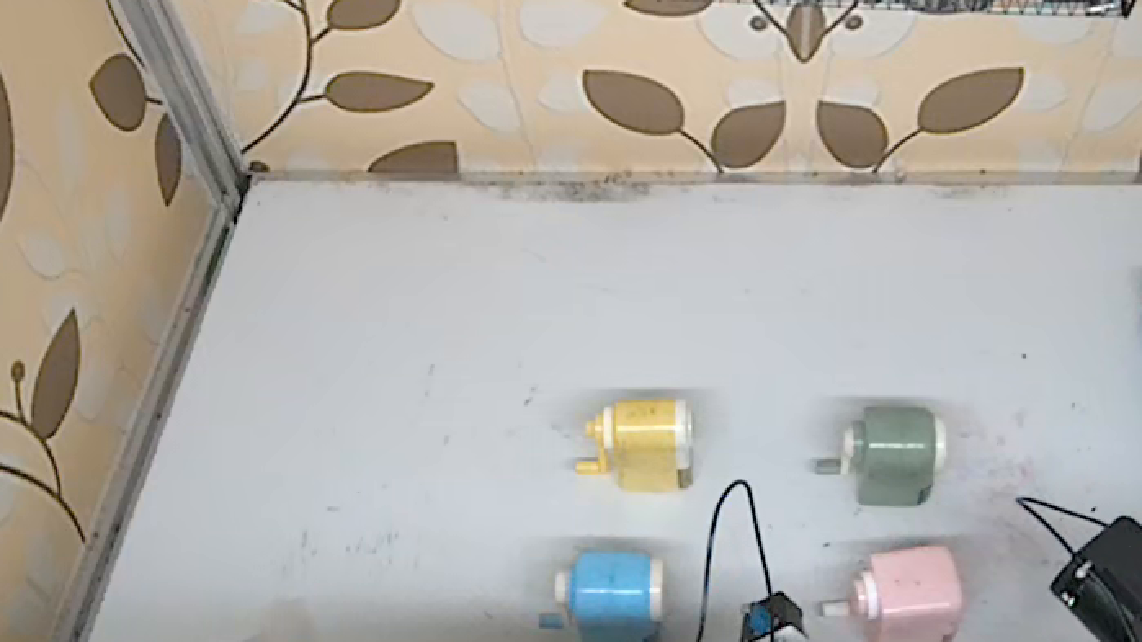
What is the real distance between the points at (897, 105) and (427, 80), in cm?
46.4
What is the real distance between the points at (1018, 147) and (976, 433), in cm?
34.8
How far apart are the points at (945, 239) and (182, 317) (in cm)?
76.2
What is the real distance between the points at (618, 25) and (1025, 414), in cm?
51.0
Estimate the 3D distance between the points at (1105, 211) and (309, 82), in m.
0.800
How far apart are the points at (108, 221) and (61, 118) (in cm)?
10.5
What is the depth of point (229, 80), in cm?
117.7
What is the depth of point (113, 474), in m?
1.073
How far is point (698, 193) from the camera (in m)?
1.231
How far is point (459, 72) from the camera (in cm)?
116.9
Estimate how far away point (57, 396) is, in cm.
98.8
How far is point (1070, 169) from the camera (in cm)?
125.4
